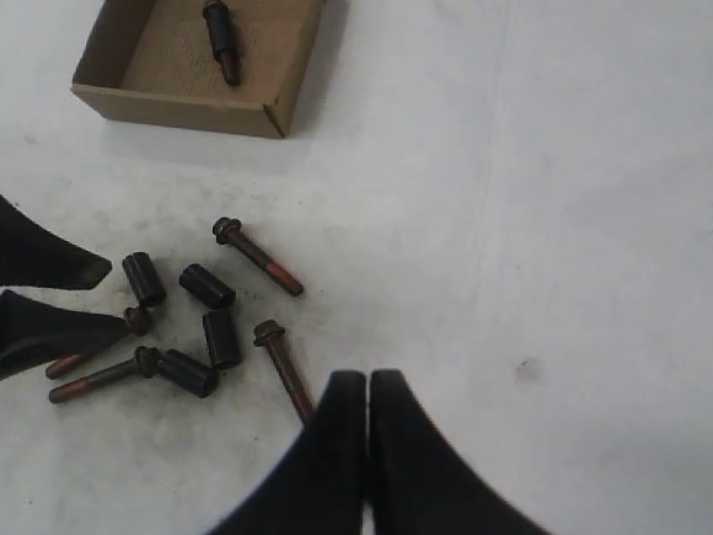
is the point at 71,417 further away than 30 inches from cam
no

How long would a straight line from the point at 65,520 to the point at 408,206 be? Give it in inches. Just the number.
11.1

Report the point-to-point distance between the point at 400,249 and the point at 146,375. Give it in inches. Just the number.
7.0

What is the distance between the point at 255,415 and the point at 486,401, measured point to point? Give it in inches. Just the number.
5.4

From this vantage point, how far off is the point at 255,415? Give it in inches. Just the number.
14.5

